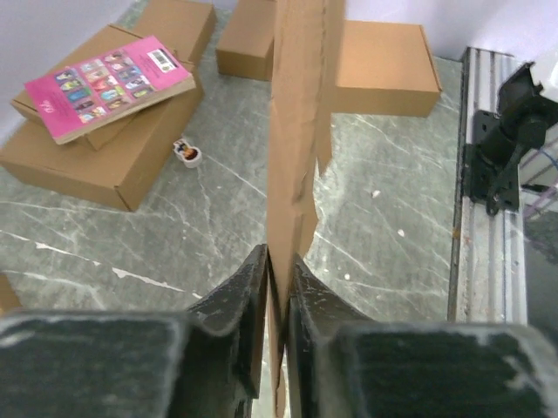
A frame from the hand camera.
**What is the distance between the camera and point column 354, row 287?**
446 millimetres.

**Distance, point column 70, row 185 to point column 459, row 87?**
687 millimetres.

**Could you estimate how far point column 158, row 17 is from the camera?**
664 millimetres.

**Give the 3D distance separating point column 483, row 271 and point column 425, row 215.**
107 millimetres.

**How far is point column 425, row 132 from where the picture was taken?**
584 millimetres.

**So how far is point column 425, row 132 from point column 354, row 287?**
314 millimetres.

